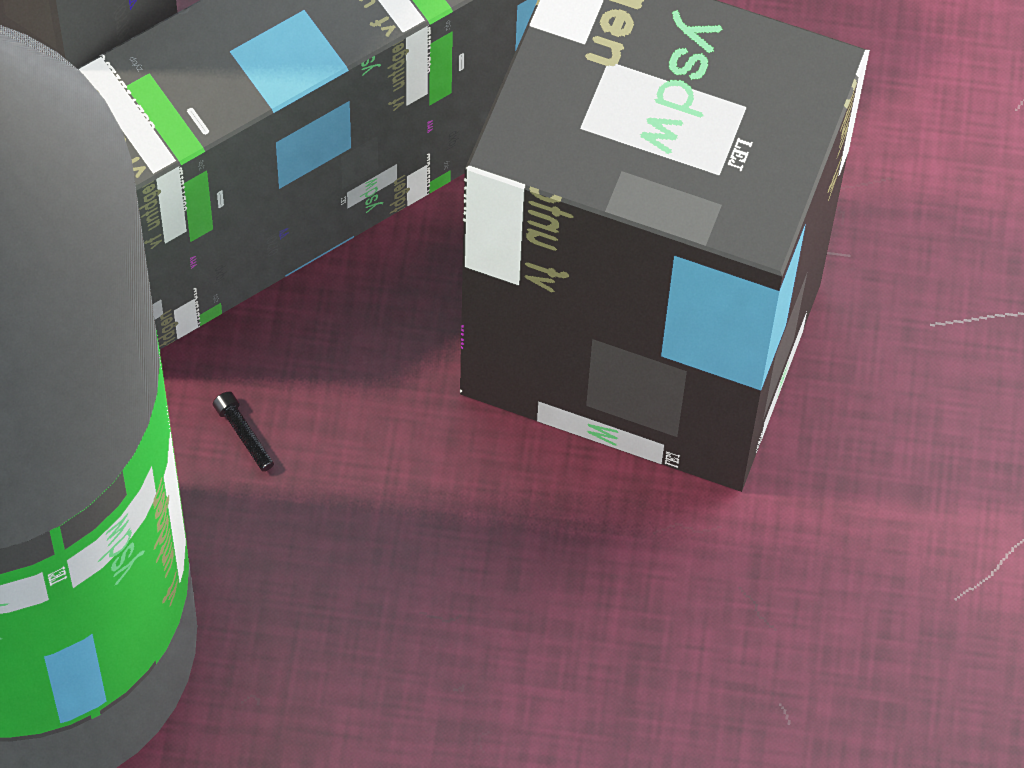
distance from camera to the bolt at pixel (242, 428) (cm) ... 99.3
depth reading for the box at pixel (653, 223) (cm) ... 88.6
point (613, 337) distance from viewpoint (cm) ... 94.1
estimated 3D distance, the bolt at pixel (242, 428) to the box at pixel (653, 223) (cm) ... 15.7
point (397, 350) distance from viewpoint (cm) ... 100.9
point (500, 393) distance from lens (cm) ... 99.3
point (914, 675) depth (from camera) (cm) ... 97.3
